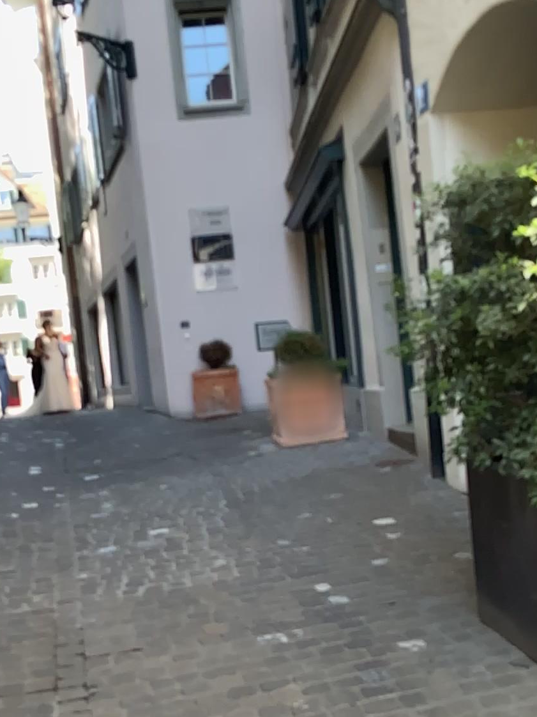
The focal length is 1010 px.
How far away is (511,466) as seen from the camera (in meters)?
3.16

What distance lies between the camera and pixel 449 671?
3131 mm

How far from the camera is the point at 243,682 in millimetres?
3269

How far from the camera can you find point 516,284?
9.65 feet

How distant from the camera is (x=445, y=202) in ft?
11.3

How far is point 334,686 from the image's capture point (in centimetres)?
313

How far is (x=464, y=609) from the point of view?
3719 mm

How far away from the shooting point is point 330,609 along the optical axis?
12.8 ft
